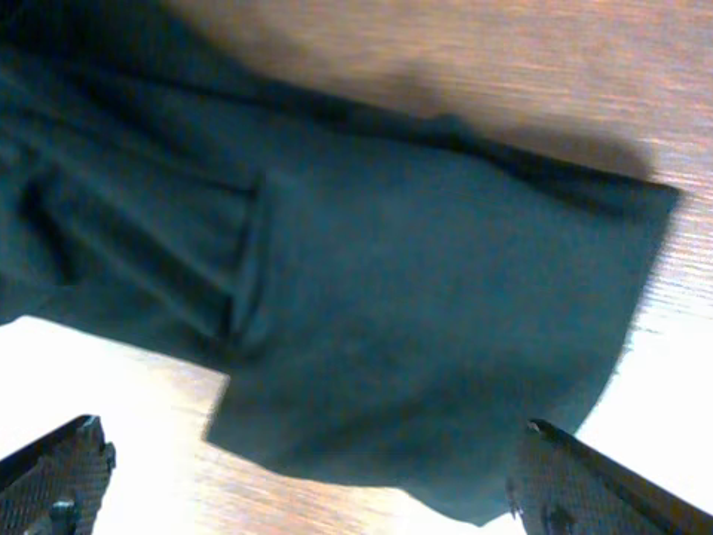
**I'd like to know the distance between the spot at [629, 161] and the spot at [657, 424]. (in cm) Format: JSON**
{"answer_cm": 11.0}

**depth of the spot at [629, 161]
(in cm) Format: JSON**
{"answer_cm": 19.8}

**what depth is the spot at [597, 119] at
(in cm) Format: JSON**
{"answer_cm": 19.7}

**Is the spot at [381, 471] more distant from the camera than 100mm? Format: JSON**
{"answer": true}

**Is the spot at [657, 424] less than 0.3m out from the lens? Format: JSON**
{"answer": true}

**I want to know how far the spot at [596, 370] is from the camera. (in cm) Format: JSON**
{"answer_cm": 20.3}

